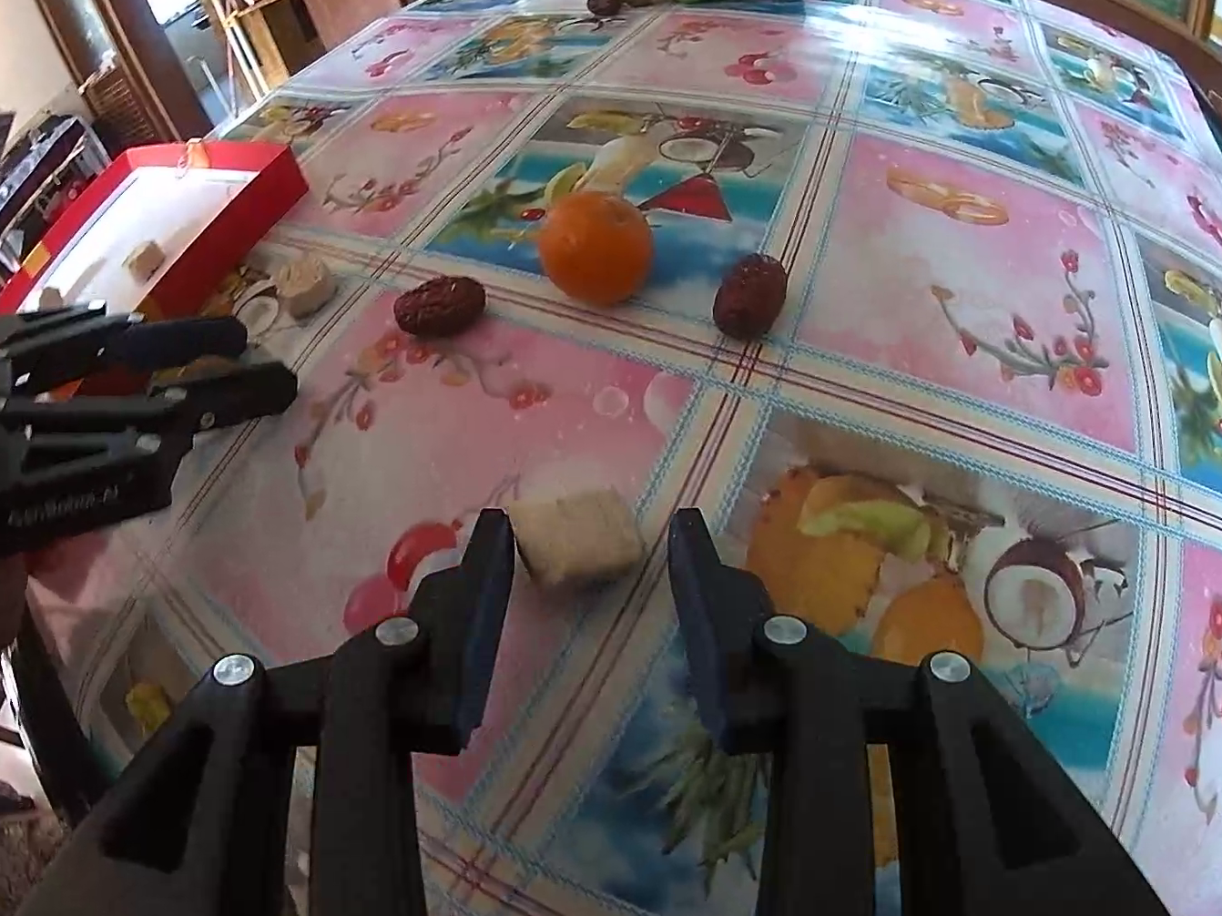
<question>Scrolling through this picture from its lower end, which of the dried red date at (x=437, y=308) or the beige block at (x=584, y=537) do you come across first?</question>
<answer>the beige block</answer>
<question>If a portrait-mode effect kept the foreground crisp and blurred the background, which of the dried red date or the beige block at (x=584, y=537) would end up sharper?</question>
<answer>the beige block</answer>
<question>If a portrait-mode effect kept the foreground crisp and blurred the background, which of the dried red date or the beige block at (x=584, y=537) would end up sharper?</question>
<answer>the beige block</answer>
